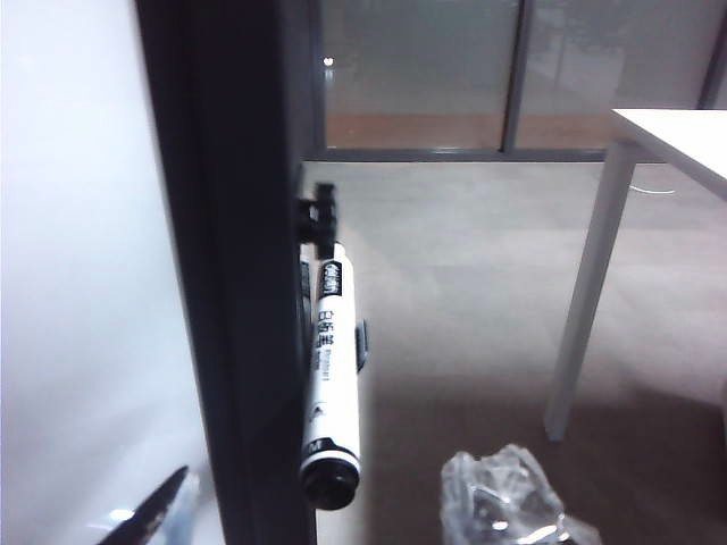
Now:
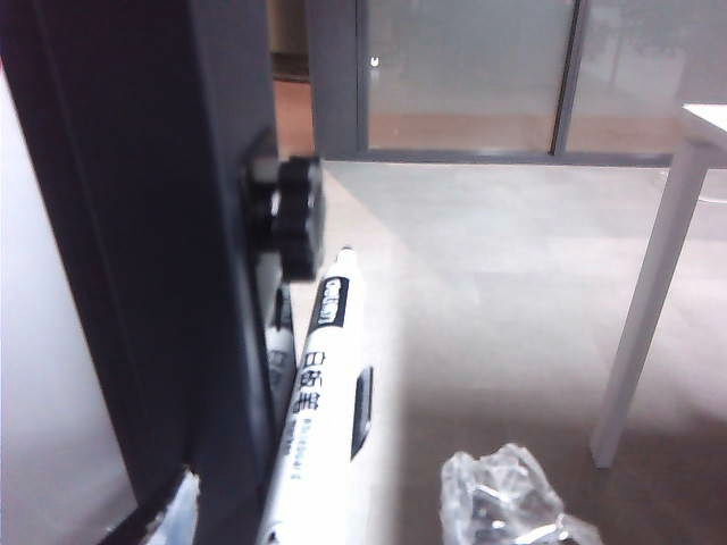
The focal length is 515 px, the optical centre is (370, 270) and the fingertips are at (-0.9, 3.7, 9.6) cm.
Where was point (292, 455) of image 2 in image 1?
[321, 369]
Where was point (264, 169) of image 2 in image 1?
[305, 192]
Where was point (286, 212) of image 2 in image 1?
[321, 219]
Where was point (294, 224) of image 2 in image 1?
[327, 226]
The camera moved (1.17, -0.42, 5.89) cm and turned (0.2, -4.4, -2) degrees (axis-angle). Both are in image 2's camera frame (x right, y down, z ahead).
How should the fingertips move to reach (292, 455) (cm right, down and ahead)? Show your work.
In image 1: (321, 369)
Lens distortion: small
With the camera's turn undone = (321, 369) rotated by (-0.2, 4.4, 2) degrees = (357, 369)
Parallax in y = 369 - 455 = -86 px
Pixels from centre = 369 - 270 = 99 px
Depth = (focal length · move down - pixels from centre · move ahead) / parallax = (515 · (-0.42) - 99 · 5.89) / (-86) = (-216.3 - 583.11) / (-86) = -799.41 / (-86) = 9.3 cm
Right of the camera = (x - centre x) · depth / focal length = (292 - 370) · 9.3 / 515 = -1.4 cm
Down from the camera = (y - centre y) · depth / focal length = (455 - 270) · 9.3 / 515 = 3.3 cm
Offset = (right, down, depth) - fingertips = (-1.4, 3.3, 9.3) - (-0.9, 3.7, 9.6) = (-0.5, -0.4, -0.3) cm
Is that point where the fingertips would close? yes
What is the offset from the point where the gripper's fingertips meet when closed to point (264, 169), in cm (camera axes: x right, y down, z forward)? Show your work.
In image 1: (305, 192)
Lens distortion: small
With the camera's turn undone = (305, 192) rotated by (-0.2, 4.4, 2) degrees = (348, 193)
Parallax in x = 348 - 264 = 84 px
Pixels from centre = 348 - 370 = -22 px
Depth = (focal length · move right - pixels from centre · move ahead) / parallax = (515 · 1.17 - (-22) · 5.89) / 84 = (602.55 - (-129.58)) / 84 = 732.13 / 84 = 8.7 cm
Right of the camera = (x - centre x) · depth / focal length = (264 - 370) · 8.7 / 515 = -1.8 cm
Down from the camera = (y - centre y) · depth / focal length = (169 - 270) · 8.7 / 515 = -1.7 cm
Offset = (right, down, depth) - fingertips = (-1.8, -1.7, 8.7) - (-0.9, 3.7, 9.6) = (-0.9, -5.4, -0.9) cm
Is that point where the fingertips would close? no
